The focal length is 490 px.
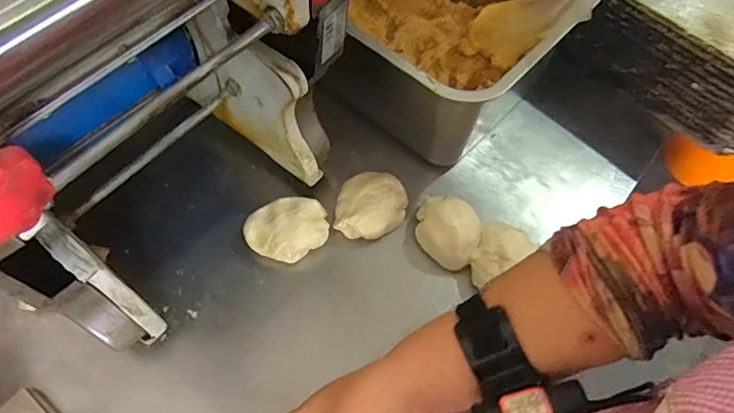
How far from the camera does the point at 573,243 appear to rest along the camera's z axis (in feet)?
1.04

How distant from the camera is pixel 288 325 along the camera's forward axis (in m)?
0.49

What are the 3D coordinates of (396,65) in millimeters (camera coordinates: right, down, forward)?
(27, -132, 463)

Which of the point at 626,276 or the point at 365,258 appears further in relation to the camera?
the point at 365,258

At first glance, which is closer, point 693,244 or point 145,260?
point 693,244

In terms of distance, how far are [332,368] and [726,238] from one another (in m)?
0.33

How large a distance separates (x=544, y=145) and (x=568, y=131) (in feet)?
0.13

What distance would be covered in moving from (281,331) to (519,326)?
25.1cm

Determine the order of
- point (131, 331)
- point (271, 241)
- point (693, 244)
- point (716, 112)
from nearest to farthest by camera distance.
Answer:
point (693, 244) < point (131, 331) < point (271, 241) < point (716, 112)

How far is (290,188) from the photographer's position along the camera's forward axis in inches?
22.95

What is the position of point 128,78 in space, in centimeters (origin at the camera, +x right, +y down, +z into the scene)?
(-20.8, -11.1, 43.1)

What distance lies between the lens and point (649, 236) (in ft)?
0.96

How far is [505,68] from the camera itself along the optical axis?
0.51m

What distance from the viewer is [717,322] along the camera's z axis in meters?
0.28

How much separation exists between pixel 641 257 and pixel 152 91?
0.41m

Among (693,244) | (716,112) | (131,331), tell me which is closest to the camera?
(693,244)

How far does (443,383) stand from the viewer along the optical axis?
328mm

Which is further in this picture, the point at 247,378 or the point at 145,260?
the point at 145,260

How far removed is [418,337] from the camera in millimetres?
353

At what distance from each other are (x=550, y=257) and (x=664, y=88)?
393mm

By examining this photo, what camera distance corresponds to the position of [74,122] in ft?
1.39

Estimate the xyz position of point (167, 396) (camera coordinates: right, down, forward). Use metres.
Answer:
(-0.182, 0.174, 0.452)

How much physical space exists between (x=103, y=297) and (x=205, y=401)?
0.13 m
